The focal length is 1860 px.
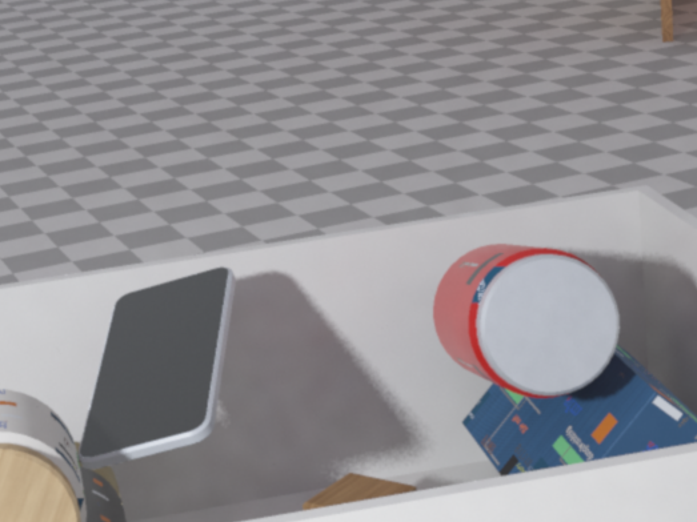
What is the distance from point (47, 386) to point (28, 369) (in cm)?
1.6

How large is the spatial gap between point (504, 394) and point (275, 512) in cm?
16.3

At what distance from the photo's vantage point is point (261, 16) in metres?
2.931

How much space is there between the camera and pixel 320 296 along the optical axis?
1168mm

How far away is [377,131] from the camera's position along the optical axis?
2130 millimetres

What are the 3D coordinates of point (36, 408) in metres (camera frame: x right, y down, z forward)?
(-0.164, 0.077, 0.970)

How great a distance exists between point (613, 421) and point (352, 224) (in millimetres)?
775

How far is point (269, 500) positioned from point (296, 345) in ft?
0.342

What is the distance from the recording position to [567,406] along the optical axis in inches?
42.63

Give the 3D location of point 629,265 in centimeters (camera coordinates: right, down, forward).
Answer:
(18.1, 0.3, 120.6)

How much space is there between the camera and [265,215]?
184.3 cm

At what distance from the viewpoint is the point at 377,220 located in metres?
1.787

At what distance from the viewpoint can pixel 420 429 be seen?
1.208 meters

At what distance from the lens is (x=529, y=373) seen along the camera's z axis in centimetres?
99.7

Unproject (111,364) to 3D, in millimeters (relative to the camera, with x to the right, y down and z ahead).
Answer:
(-134, 58, 1048)

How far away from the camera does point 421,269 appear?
46.34 inches
